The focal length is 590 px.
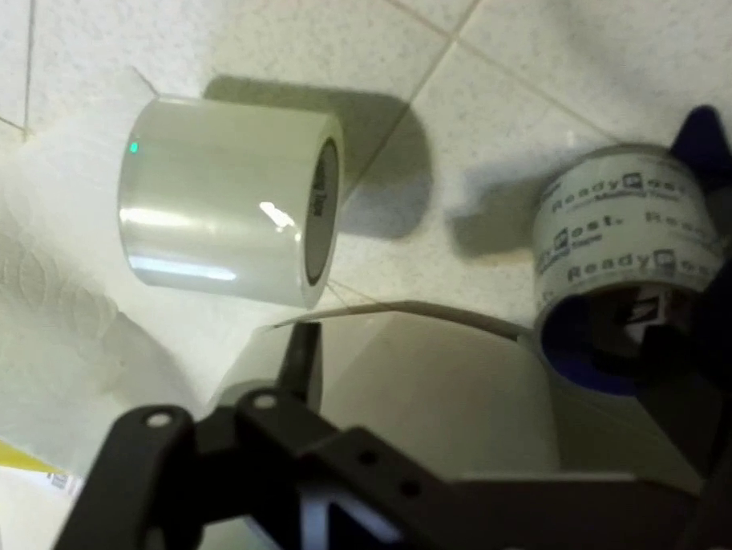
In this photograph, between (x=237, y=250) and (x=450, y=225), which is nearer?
(x=237, y=250)

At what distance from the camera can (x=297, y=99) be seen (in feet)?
0.597

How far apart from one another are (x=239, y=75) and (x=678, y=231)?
131 mm

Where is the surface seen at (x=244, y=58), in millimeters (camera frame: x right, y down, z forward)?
(-36, -64, 175)

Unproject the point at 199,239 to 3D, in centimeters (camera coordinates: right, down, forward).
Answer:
(-4.4, -0.9, 15.5)

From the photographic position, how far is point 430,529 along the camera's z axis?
0.074 m

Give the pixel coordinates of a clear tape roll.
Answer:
[219, 202]

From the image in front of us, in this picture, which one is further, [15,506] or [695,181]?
[15,506]

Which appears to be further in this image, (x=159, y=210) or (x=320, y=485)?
(x=159, y=210)

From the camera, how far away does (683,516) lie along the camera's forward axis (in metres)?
0.086

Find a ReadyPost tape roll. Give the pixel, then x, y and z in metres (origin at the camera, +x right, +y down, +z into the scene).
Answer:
(624,215), at (0.068, -0.016, 0.154)

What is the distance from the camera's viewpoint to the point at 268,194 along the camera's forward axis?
5.94 inches

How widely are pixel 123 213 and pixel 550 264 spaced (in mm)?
115

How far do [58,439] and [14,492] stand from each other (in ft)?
0.936

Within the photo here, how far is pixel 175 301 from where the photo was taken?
0.266 meters

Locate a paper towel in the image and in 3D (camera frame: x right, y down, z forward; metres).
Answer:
(3, 311), at (-0.153, 0.016, 0.249)

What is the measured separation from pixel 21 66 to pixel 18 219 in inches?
2.95

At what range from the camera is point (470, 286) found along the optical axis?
0.229m

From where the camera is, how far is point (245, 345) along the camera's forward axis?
10.47 inches

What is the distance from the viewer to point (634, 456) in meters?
0.297
